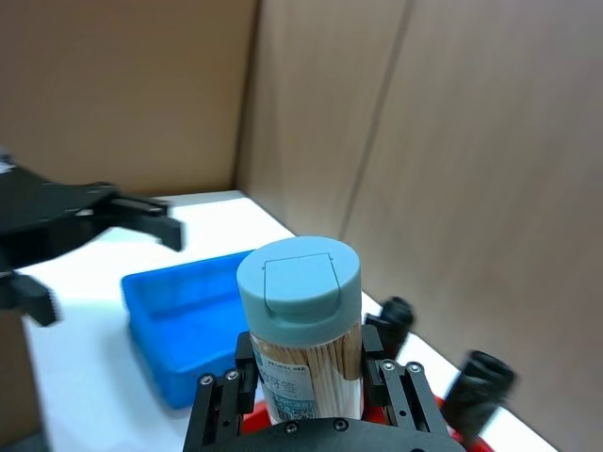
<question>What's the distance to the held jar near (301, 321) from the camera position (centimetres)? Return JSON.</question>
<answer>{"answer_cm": 12.0}</answer>
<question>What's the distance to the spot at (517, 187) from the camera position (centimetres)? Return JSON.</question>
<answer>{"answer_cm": 46.2}</answer>
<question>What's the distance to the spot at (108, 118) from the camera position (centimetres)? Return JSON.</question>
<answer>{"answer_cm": 71.4}</answer>
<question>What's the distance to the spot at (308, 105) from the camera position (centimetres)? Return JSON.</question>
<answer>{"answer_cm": 72.8}</answer>
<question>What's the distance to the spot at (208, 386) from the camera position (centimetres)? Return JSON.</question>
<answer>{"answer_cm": 13.8}</answer>
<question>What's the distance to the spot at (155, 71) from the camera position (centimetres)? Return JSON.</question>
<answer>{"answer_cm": 72.7}</answer>
